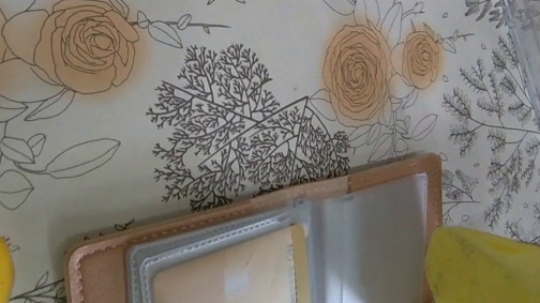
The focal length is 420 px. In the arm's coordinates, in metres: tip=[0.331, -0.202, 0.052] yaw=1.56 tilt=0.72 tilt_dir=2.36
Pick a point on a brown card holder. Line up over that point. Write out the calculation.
Brown card holder: pixel (95, 276)
Going straight down, the gripper lands at: (159, 222)
Error right in the image ≈ -0.018 m
Error up in the image ≈ -0.013 m
Image right, in the arm's axes = (cos(yaw), sin(yaw)) = (cos(1.56), sin(1.56)) = (0.011, 1.000)
Image up, in the arm's axes = (-sin(yaw), cos(yaw)) = (-1.000, 0.011)
Move = error right × image right + error up × image up = -0.018 × (0.011, 1.000) + (-0.013) × (-1.000, 0.011) = (0.013, -0.018) m
Target = tip + move = (0.331, -0.202) + (0.013, -0.018) = (0.344, -0.220) m
Length of the move = √(0.013² + (-0.018)²) = 0.022 m
Lined up to begin with (within 0.02 m)? 0.022 ≥ 0.02, so no
